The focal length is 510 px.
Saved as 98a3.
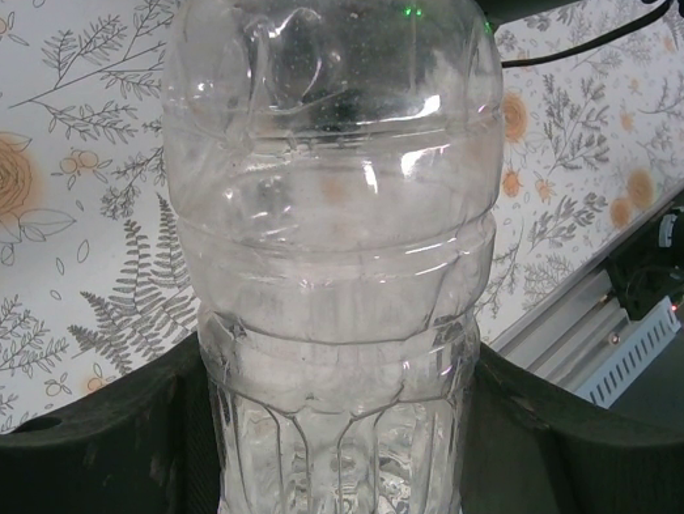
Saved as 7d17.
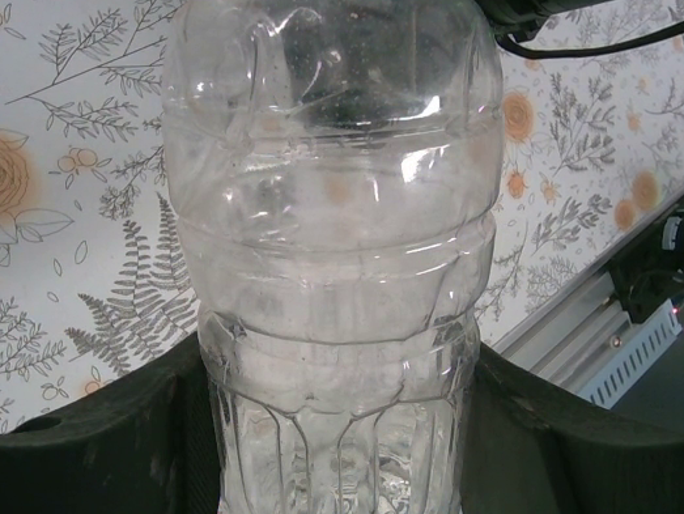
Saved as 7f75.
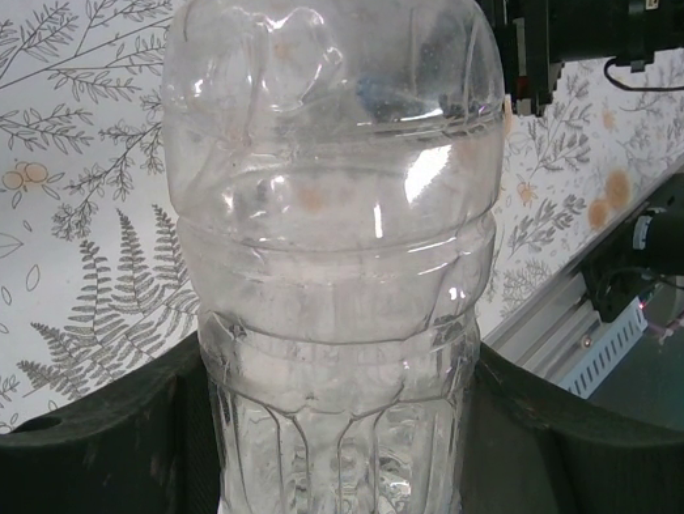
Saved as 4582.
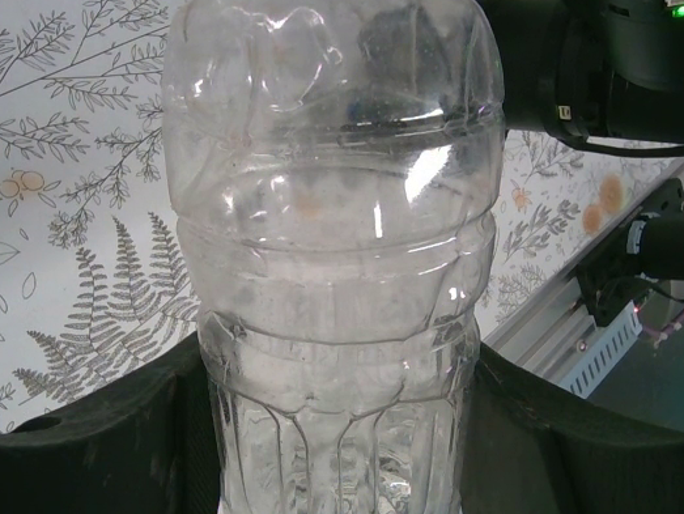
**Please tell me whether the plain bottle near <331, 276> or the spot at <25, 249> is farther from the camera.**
the spot at <25, 249>

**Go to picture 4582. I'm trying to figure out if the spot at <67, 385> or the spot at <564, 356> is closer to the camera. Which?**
the spot at <67, 385>

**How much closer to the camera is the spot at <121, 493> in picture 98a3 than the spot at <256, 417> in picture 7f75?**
1.0 inches

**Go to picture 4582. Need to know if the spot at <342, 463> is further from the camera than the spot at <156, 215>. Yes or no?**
no

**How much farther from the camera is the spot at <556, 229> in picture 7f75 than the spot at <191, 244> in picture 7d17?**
13.9 inches

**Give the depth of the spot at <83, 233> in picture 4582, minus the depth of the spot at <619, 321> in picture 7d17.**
-8.9 inches

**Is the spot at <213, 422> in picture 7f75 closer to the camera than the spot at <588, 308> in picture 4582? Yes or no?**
yes

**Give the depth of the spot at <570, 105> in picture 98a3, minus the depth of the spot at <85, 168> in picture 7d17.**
7.7 inches

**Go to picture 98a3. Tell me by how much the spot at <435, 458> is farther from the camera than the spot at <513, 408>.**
0.8 inches

